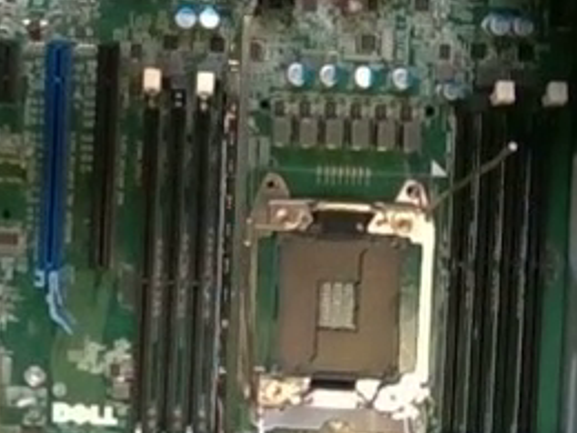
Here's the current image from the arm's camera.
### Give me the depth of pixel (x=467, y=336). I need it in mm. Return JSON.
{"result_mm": 373}

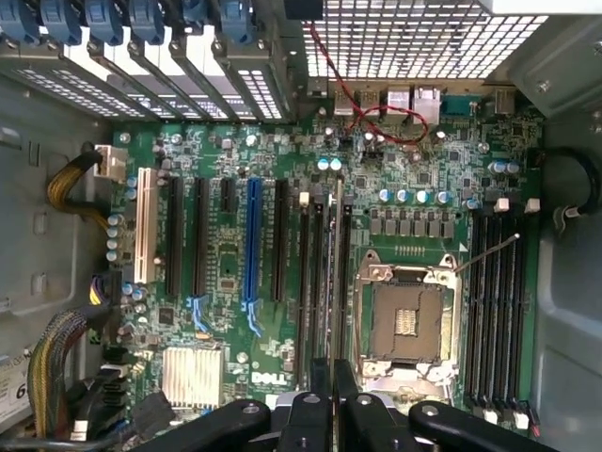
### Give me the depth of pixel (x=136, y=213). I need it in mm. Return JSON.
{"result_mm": 286}

